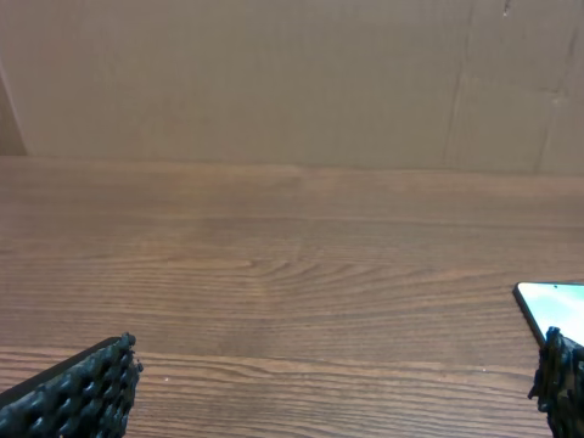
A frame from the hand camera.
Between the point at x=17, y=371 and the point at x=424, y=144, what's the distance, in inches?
Roughly 21.2 in.
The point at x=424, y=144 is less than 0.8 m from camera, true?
Yep.
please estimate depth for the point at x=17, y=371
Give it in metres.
Roughly 0.305 m.
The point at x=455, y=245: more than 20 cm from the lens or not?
Yep.
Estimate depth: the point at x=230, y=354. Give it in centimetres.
Roughly 30.9 cm.
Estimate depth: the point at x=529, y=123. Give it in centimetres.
Roughly 55.1 cm.
